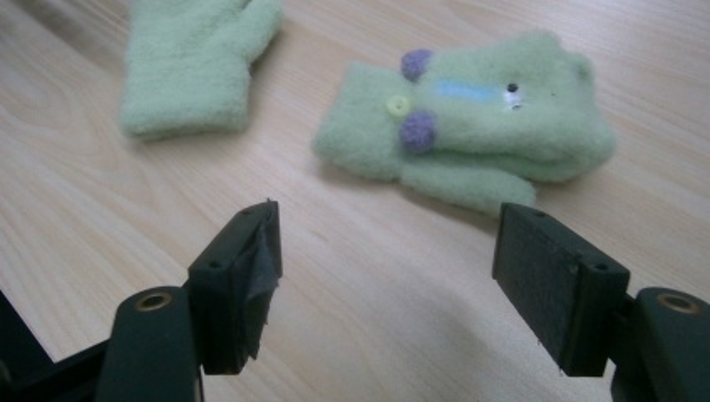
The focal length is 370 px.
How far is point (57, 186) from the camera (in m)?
0.17
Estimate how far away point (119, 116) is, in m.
0.17
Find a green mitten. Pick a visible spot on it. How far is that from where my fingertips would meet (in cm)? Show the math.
Where the fingertips would meet: pixel (383, 222), depth ≈ 11.2 cm
Green mitten: pixel (474, 123), depth ≈ 14.0 cm
Forward = object depth - fingertip depth = 14.0 - 11.2 = 2.8 cm
Right of the fingertips ≈ 3.7 cm
Down from the fingertips ≈ -3.6 cm
Total distance = √(forward² + right² + down²) = √(2.8² + 3.7² + (-3.6)²) = 5.9 cm
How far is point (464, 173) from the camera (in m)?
0.14
